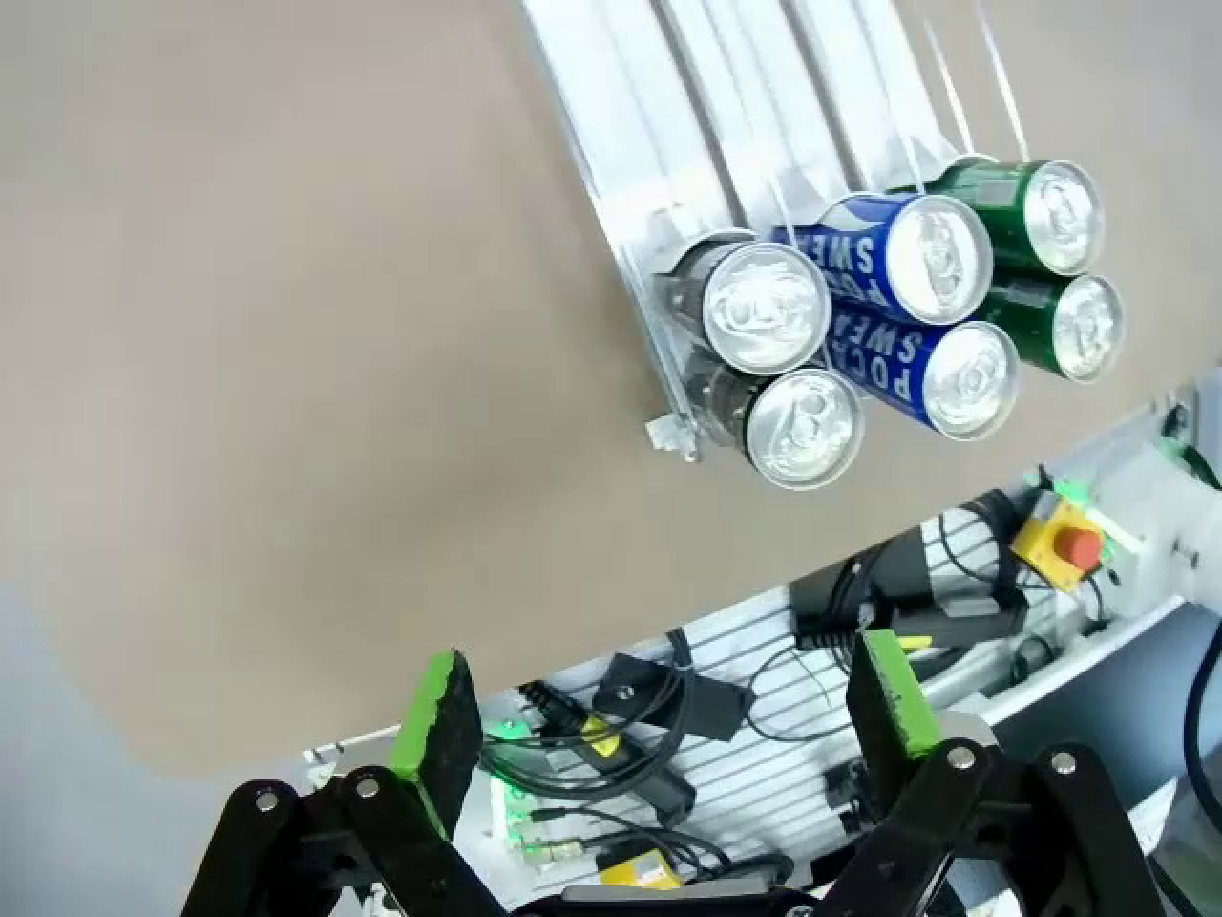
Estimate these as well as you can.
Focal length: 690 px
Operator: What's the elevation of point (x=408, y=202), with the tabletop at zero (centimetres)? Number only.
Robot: 0.0
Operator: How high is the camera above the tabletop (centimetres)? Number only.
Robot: 38.1
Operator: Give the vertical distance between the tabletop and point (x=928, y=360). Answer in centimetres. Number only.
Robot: 14.2
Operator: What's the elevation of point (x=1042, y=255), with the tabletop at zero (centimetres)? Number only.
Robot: 14.4
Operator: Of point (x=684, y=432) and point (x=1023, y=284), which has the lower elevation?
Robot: point (x=684, y=432)
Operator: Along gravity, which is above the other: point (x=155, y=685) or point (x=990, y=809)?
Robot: point (x=990, y=809)
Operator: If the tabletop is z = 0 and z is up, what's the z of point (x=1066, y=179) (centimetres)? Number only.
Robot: 14.1
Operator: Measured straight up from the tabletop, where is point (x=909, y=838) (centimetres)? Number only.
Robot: 33.0
